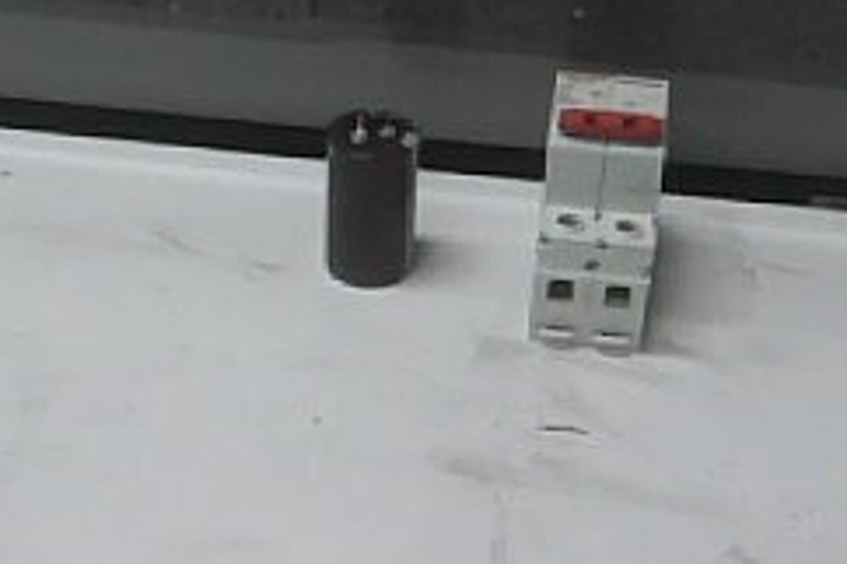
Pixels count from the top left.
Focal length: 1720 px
If you measured the breaker with a tape, what would you get along its longest side? In centimeters, please. Roughly is fine.
8

To grasp the breaker, what opening width is needed? In centimeters, please. Roughly is fine.
3

how far is it the breaker at pixel column 607, row 117 to the black cylinder at pixel column 372, row 145
In centimeters, please. Roughly is fine.
7

